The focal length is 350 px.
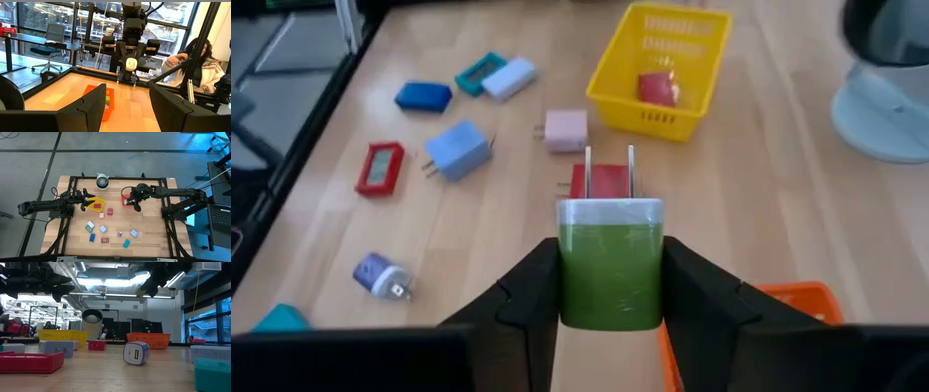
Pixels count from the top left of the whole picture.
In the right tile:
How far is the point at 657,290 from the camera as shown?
0.294ft

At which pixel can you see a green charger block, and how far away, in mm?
(611, 261), 88 mm

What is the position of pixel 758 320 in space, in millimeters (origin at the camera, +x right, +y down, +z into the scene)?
(30, 21, 59)

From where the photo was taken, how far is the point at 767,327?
0.057m

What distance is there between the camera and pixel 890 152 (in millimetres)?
320

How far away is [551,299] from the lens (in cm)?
8.2

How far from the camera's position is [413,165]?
1.295 ft

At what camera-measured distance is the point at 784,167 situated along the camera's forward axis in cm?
33.5

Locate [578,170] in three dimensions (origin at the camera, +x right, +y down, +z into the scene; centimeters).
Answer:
(0.0, -2.2, 33.2)

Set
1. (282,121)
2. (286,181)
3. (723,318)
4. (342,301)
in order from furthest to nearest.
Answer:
(282,121) → (286,181) → (342,301) → (723,318)

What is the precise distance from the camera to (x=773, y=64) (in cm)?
40.3

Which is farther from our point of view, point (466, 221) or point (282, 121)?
point (282, 121)

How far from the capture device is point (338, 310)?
1.042 feet

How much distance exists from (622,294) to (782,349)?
0.143 feet

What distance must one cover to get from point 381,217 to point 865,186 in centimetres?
46.4

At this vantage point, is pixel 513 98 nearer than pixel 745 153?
No

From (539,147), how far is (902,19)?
1.041 feet

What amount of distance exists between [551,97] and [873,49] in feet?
0.978
